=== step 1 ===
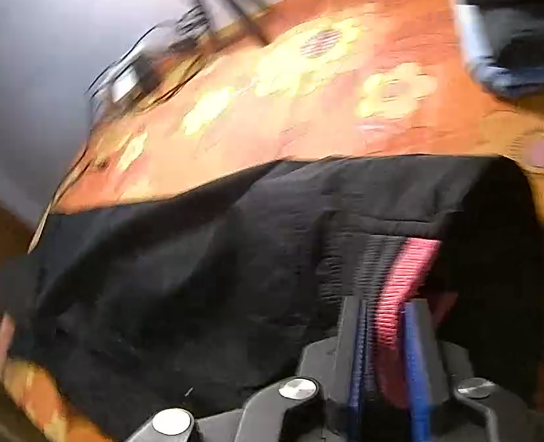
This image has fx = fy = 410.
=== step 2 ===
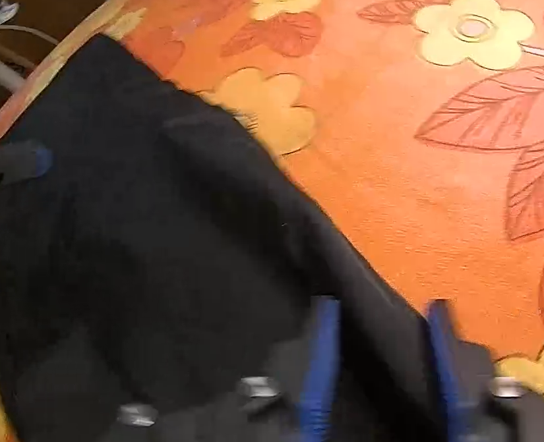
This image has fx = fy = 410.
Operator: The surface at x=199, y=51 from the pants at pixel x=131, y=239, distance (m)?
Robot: 0.154 metres.
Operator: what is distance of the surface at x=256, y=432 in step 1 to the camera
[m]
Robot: 0.068 metres.
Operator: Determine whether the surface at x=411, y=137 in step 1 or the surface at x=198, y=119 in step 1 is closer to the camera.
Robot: The surface at x=411, y=137 in step 1.
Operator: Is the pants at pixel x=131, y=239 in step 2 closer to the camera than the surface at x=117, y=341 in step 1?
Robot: Yep.
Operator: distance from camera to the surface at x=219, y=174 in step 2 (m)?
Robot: 0.187 metres.
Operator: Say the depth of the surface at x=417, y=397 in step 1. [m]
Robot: 0.074 metres.
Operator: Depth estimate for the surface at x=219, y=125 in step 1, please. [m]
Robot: 0.431 metres.
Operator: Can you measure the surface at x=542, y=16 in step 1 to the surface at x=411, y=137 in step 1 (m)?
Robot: 0.124 metres.
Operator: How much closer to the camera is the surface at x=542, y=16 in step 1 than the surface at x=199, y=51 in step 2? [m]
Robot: 0.090 metres.
